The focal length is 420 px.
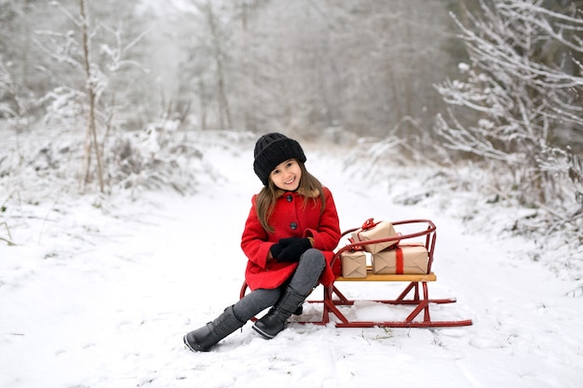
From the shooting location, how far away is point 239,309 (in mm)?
2934

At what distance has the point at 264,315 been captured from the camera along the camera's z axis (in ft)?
10.1

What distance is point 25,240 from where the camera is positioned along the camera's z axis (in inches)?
171

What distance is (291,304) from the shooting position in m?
2.95

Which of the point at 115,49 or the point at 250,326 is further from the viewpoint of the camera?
the point at 115,49

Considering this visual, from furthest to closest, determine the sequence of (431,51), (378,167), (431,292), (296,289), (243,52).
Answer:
(243,52) → (431,51) → (378,167) → (431,292) → (296,289)

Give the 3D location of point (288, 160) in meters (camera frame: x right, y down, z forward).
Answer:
(-0.02, -0.25, 3.17)

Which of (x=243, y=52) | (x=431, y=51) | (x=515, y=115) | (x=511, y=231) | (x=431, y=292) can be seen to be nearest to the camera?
(x=431, y=292)

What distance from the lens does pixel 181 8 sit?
81.3ft

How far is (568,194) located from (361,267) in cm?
451

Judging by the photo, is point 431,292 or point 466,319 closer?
point 466,319

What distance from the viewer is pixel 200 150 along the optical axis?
31.4ft

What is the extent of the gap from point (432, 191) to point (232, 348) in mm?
5923

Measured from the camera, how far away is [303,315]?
332cm

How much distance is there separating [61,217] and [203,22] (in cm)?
2262

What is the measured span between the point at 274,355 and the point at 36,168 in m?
6.75

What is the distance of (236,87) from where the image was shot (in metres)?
27.1

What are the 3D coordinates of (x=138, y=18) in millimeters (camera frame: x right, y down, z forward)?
(-9207, -10578, 25188)

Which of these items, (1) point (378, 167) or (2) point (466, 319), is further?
(1) point (378, 167)

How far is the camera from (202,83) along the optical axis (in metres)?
28.2

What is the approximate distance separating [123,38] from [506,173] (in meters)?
22.2

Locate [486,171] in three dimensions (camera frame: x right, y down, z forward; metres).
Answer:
(3.62, -0.41, 7.77)

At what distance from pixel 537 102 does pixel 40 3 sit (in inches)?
724
